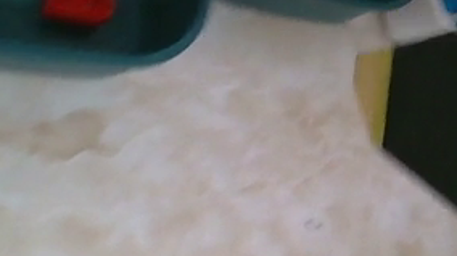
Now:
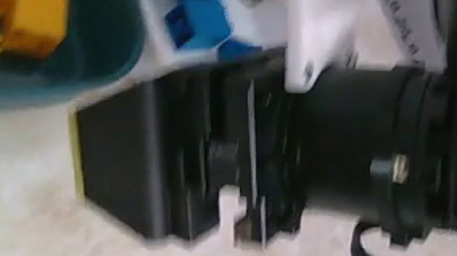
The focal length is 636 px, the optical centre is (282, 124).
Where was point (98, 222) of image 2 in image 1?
[336, 141]
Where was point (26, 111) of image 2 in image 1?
[293, 24]
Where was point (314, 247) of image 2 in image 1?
out of view
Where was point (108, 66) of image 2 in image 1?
out of view
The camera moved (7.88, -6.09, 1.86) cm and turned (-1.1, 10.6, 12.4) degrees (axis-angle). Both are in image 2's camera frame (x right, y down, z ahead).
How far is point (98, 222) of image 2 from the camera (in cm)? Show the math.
Match in image 1: (336, 141)
Lens distortion: small
Corrected for the turn = (336, 141) rotated by (1.1, -10.6, -12.4) degrees = (220, 130)
Parallax in x = 220 - 98 = 122 px
Pixels from centre = 220 - 282 = -62 px
Depth = (focal length · move right - pixels from centre · move ahead) / parallax = (636 · 7.88 - (-62) · 1.86) / 122 = (5011.68 - (-115.32)) / 122 = 5127 / 122 = 42.0 cm
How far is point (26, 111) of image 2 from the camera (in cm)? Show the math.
Match in image 1: (293, 24)
Lens distortion: small
Corrected for the turn = (293, 24) rotated by (1.1, -10.6, -12.4) degrees = (151, 23)
Parallax in x = 151 - 26 = 125 px
Pixels from centre = 151 - 282 = -131 px
Depth = (focal length · move right - pixels from centre · move ahead) / parallax = (636 · 7.88 - (-131) · 1.86) / 125 = (5011.68 - (-243.66)) / 125 = 5255.34 / 125 = 42.0 cm
